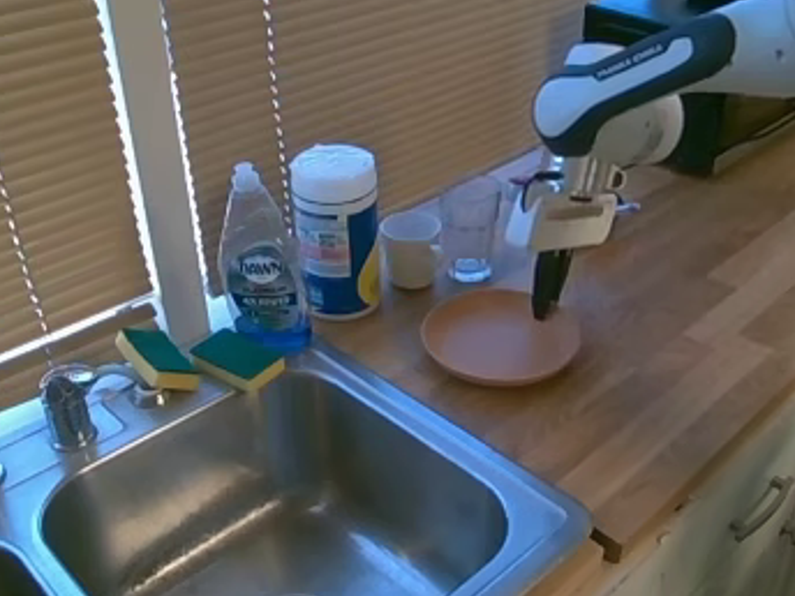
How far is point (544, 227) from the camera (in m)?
1.112
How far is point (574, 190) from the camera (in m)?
1.122
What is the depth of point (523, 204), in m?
1.091
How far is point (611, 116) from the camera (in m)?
0.955
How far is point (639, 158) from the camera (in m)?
1.048
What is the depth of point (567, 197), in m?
1.131
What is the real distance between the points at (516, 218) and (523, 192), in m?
0.033
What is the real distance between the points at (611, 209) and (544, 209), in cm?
16.0
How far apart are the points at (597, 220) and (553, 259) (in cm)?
9.1
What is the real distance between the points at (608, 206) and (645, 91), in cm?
31.8
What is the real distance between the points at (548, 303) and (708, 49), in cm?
42.4
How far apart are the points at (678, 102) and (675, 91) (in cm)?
14.4
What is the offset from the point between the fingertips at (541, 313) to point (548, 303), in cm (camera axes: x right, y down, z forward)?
0.6, -1.3, -1.8
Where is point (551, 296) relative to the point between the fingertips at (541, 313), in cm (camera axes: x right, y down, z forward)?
0.9, -2.2, -1.9
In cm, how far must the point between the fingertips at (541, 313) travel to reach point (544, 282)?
4.8
